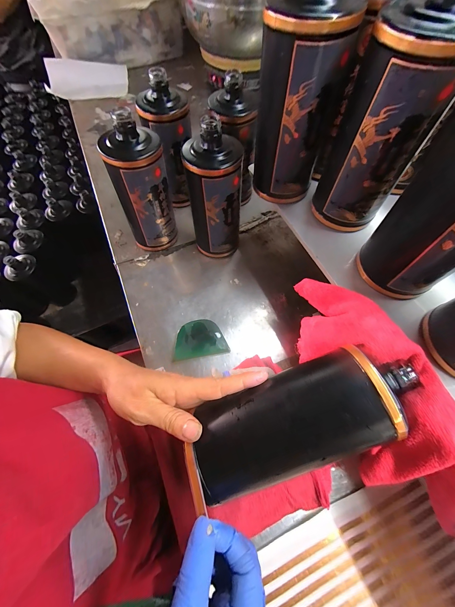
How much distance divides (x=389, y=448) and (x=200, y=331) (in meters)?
0.248

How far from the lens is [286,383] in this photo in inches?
8.02

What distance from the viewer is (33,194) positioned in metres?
0.726

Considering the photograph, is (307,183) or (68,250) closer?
(307,183)

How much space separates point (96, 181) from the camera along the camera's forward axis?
49.7 cm

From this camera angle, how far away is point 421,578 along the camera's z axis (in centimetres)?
23.9

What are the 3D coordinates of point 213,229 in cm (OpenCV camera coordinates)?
(-2.2, -11.6, 36.4)

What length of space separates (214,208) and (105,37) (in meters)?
0.743

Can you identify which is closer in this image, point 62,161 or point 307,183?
point 307,183

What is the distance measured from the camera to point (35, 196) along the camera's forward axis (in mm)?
725

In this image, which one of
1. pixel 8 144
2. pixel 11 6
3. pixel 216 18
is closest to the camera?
pixel 216 18

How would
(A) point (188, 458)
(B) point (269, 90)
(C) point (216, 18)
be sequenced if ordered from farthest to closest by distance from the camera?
(C) point (216, 18)
(B) point (269, 90)
(A) point (188, 458)

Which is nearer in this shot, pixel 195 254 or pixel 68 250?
pixel 195 254

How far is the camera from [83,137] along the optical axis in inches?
22.70

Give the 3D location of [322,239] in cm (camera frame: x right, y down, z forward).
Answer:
(12.0, -8.0, 28.9)

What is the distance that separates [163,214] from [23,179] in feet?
2.453

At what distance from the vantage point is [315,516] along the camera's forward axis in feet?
0.851

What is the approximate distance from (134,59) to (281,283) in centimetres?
86.5

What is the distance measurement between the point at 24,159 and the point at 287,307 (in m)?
1.022

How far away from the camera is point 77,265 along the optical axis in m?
0.751

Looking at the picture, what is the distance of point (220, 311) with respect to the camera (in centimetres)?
37.2

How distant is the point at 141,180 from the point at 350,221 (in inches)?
10.70

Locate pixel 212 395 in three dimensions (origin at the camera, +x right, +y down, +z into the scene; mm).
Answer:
(-14, 82, 204)
